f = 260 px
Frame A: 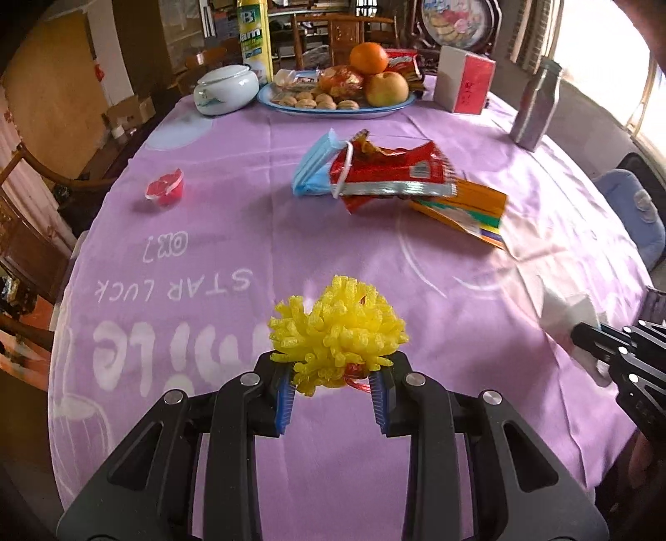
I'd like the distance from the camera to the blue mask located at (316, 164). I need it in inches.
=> 8.8 inches
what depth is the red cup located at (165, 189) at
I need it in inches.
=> 9.4 inches
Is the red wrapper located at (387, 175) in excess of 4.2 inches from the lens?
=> yes
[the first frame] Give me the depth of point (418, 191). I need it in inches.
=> 7.3 inches
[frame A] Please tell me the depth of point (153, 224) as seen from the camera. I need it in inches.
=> 9.6 inches
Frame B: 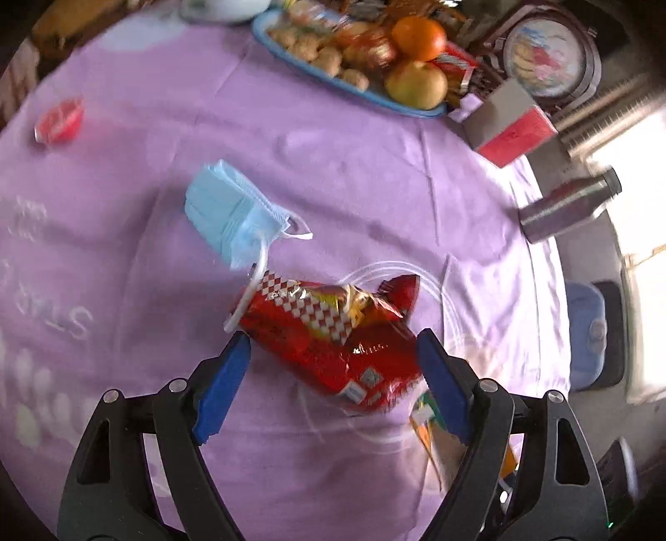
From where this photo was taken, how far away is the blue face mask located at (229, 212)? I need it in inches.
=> 4.7 inches
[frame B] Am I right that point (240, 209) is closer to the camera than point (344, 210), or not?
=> yes
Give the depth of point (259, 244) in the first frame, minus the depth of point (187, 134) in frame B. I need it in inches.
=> 2.8 inches
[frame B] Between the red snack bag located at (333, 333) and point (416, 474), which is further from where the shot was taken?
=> point (416, 474)
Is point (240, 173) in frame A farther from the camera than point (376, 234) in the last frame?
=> yes
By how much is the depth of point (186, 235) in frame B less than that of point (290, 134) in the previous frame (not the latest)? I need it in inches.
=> 7.9 inches
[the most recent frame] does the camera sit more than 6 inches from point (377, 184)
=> yes
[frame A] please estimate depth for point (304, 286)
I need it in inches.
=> 8.0 inches
